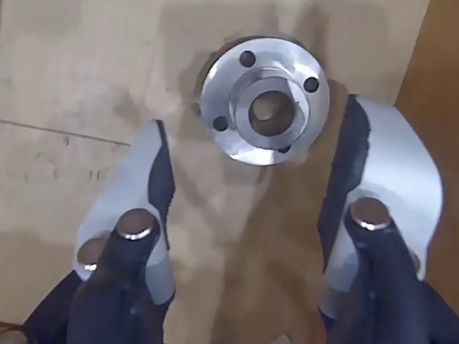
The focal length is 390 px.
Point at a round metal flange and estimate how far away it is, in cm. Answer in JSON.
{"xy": [265, 90], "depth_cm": 15.3}
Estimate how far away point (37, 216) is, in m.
0.178
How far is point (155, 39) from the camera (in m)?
0.161
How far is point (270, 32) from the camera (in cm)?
16.6
